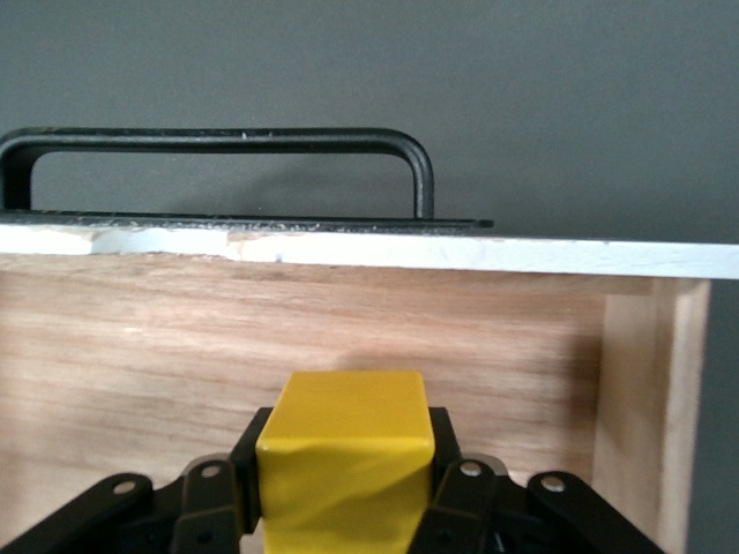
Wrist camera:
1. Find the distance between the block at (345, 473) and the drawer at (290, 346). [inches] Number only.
3.2
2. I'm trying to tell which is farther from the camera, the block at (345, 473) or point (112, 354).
point (112, 354)
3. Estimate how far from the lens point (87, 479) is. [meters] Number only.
0.207
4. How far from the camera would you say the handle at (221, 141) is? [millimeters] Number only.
153
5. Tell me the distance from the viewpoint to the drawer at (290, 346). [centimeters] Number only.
19.0
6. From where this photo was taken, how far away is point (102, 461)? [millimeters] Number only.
205
